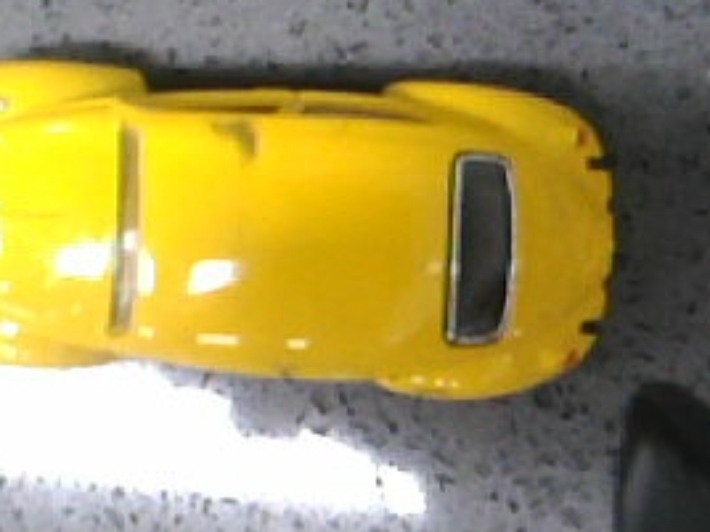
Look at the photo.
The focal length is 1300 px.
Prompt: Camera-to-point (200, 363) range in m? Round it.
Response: 0.19

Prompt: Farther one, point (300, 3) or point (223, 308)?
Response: point (300, 3)

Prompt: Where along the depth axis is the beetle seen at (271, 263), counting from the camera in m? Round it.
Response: 0.18

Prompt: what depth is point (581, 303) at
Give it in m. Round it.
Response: 0.20

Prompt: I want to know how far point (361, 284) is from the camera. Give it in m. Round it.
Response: 0.18

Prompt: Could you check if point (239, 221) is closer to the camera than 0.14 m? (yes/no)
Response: no

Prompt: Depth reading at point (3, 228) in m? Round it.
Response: 0.19

